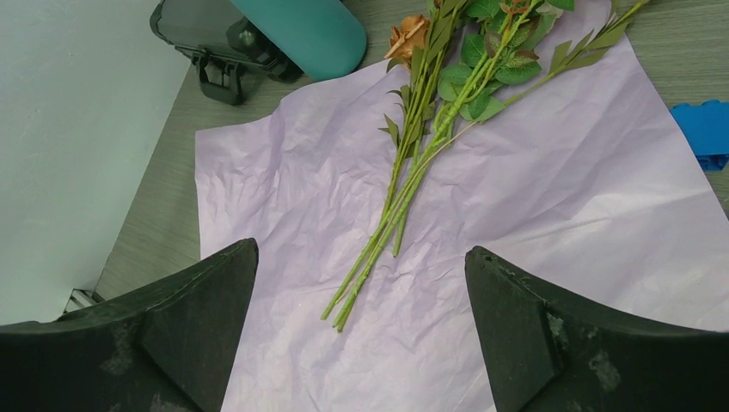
Swiping on a touchscreen showing this image from the teal vase straight over to the blue block at 702,120, would the swipe go right or left?
right
With fake shallow focus locked on the nearest part of the scene, which of the teal vase or the blue block at 702,120 would look softer?
the teal vase
From the camera's view, which side of the blue block at 702,120 should I push, right or left, to slide it toward the teal vase?
right
A horizontal line sweeps down the photo from the top edge. Which of the blue block at 702,120 or the teal vase does it touch first?
the teal vase
Switching sharp focus from the blue block at 702,120 to the teal vase, should the focus distance move farther or nearer?
farther
